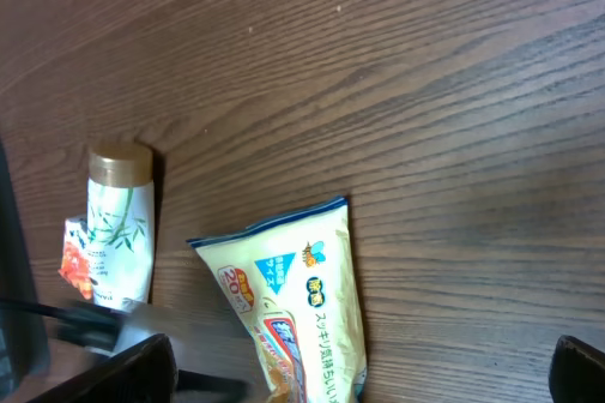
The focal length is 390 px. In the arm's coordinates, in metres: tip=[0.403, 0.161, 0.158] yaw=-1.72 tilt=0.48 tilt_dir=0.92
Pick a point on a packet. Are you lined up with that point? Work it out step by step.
Packet: pixel (280, 264)
Going straight down, the gripper lands at: (472, 221)
Offset right in the image ≈ -0.134 m
Offset up in the image ≈ -0.042 m
Image right, in the arm's axes = (cos(yaw), sin(yaw)) = (cos(-1.72), sin(-1.72)) = (-0.149, -0.989)
Image up, in the arm's axes = (-sin(yaw), cos(yaw)) = (0.989, -0.149)
Move = offset right × image right + offset up × image up = -0.134 × (-0.149, -0.989) + (-0.042) × (0.989, -0.149) = (-0.022, 0.139) m
New position = tip + move = (0.403, 0.161) + (-0.022, 0.139) = (0.381, 0.300) m
Distance to move = √((-0.022)² + 0.139²) = 0.141 m
Lined up (within 0.02 m)? 0.141 ≥ 0.02, so no
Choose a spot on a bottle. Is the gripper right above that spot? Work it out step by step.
Bottle: pixel (120, 185)
Going straight down, the gripper lands at: (472, 221)
Offset right in the image ≈ -0.285 m
Offset up in the image ≈ 0.010 m
Image right, in the arm's axes = (cos(yaw), sin(yaw)) = (cos(-1.72), sin(-1.72)) = (-0.149, -0.989)
Image up, in the arm's axes = (-sin(yaw), cos(yaw)) = (0.989, -0.149)
Move = offset right × image right + offset up × image up = -0.285 × (-0.149, -0.989) + 0.010 × (0.989, -0.149) = (0.052, 0.280) m
New position = tip + move = (0.403, 0.161) + (0.052, 0.280) = (0.455, 0.441) m
Distance to move = √(0.052² + 0.280²) = 0.285 m
Lined up (within 0.02 m)? 0.285 ≥ 0.02, so no
